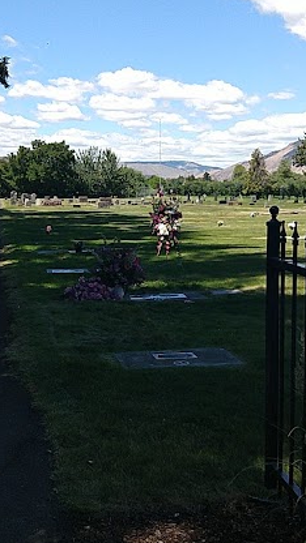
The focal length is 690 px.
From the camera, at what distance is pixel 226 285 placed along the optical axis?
15.2 m

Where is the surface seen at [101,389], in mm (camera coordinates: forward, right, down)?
(7065, -529, 1212)

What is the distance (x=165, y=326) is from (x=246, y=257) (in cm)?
1078

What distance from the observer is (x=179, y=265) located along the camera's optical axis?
18860 millimetres

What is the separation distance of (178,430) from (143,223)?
117 feet

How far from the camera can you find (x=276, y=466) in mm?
4561

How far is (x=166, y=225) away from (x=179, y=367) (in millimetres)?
13658

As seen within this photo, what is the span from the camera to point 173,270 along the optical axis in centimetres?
1777

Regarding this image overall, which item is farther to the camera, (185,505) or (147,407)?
(147,407)

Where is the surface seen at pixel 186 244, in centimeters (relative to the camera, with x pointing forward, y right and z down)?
(2550, 123, -99)

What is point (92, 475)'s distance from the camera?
192 inches

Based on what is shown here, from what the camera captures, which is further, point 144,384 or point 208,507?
point 144,384

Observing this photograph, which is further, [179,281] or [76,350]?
[179,281]

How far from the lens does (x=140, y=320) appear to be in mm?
11210

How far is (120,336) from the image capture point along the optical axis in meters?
9.94

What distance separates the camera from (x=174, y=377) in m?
7.48

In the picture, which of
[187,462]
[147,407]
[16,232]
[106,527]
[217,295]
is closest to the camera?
[106,527]

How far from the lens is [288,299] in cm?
1232

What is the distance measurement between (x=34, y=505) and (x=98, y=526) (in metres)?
0.53

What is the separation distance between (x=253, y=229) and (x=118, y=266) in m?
21.5

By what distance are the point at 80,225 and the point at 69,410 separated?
112ft

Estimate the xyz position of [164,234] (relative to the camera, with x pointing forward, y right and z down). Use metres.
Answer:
(21.75, 0.35, -1.17)

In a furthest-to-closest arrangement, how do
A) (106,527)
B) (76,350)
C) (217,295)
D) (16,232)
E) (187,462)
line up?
(16,232) → (217,295) → (76,350) → (187,462) → (106,527)
